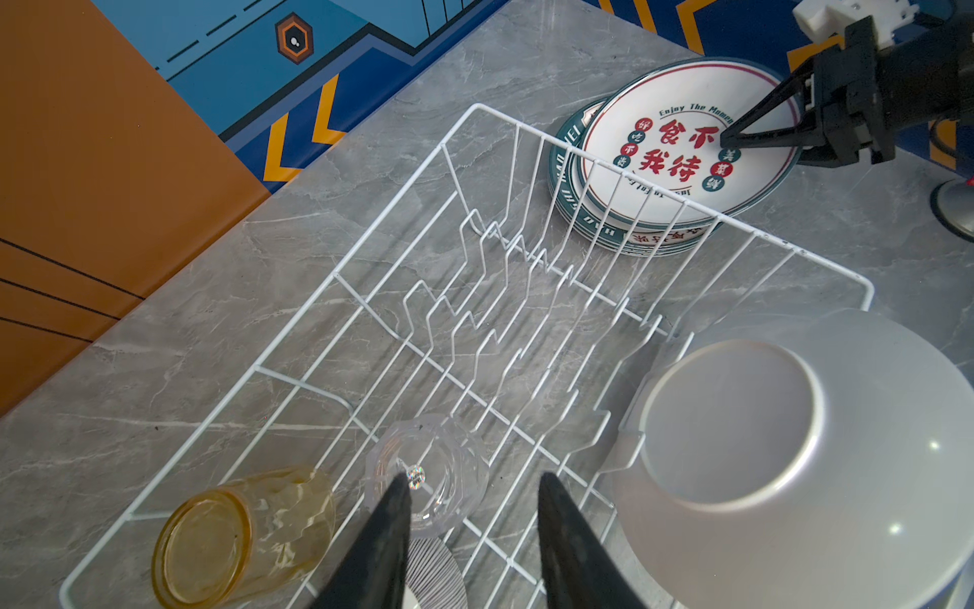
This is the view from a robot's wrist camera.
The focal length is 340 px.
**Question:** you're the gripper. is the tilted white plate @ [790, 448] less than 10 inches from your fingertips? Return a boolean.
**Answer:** true

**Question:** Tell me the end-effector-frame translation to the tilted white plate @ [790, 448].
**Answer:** right by 6.0 inches, then down by 1.8 inches, then forward by 2.1 inches

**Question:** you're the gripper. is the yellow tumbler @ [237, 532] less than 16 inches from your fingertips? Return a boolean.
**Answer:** true

